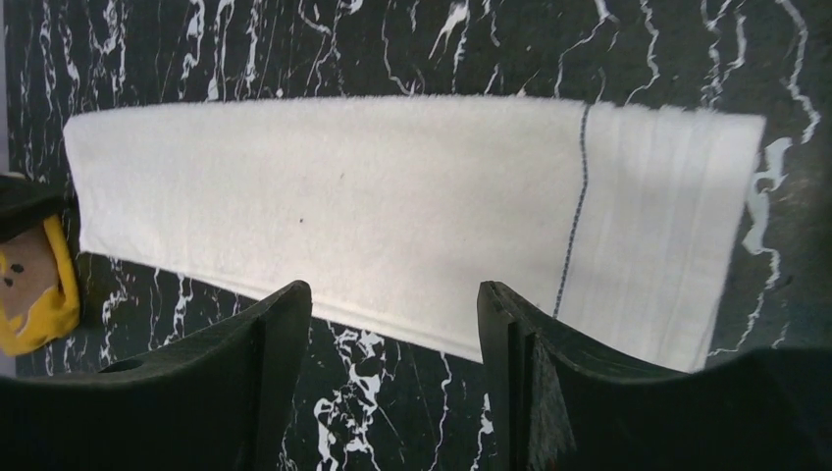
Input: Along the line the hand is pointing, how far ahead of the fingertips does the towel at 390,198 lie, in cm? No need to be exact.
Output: 12
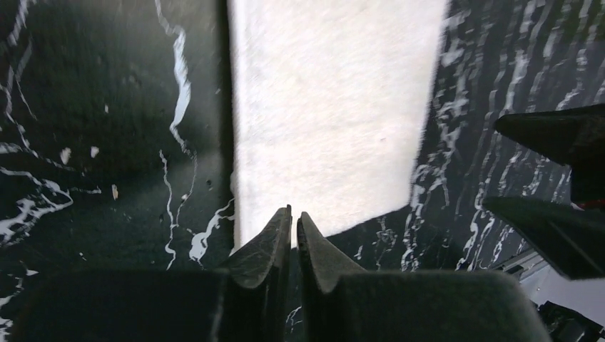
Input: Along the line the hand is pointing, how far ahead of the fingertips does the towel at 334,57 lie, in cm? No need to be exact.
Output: 9
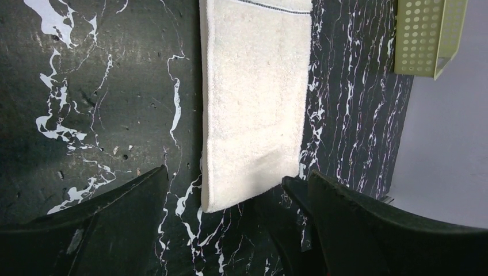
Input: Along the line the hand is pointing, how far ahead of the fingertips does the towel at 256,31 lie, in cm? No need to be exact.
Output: 17
